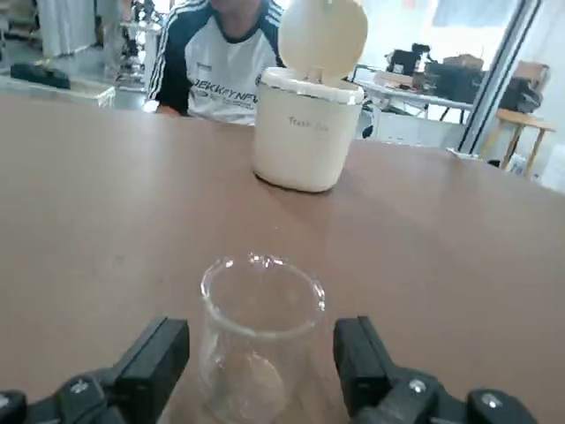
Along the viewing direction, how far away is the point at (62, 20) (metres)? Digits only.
5.113
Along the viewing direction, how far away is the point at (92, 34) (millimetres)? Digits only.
5847
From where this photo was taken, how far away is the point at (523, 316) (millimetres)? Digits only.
297
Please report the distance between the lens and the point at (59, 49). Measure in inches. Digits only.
206.4
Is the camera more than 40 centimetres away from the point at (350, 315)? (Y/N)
N.
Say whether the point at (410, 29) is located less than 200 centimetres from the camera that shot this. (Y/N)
N.
